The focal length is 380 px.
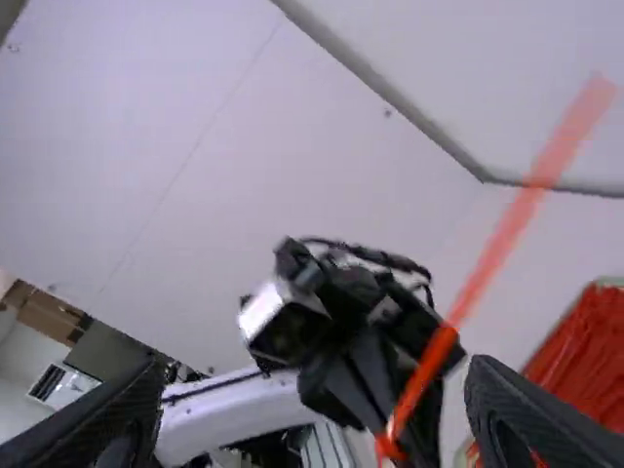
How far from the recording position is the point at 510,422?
7.4cm

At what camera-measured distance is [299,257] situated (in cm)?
23.9

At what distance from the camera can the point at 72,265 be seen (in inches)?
31.90

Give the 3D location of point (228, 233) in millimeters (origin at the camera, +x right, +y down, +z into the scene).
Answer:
(-189, -11, 857)

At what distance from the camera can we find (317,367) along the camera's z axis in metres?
0.254

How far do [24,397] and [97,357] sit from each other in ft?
14.094

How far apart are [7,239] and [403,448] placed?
2.959 ft

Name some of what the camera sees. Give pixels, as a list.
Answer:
- tie (507,234)

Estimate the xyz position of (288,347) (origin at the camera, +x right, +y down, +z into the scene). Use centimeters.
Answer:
(-1.5, 6.5, 23.0)

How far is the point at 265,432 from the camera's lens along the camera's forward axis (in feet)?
1.174

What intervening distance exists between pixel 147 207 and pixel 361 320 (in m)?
0.690

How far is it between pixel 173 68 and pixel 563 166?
2.517ft

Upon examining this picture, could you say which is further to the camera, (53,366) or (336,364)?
(53,366)

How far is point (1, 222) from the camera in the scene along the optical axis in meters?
0.768

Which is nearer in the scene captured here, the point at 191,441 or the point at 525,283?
the point at 191,441

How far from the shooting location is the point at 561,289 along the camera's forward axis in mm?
611

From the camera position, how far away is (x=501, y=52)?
0.536 meters

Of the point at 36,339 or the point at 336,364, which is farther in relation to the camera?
the point at 36,339
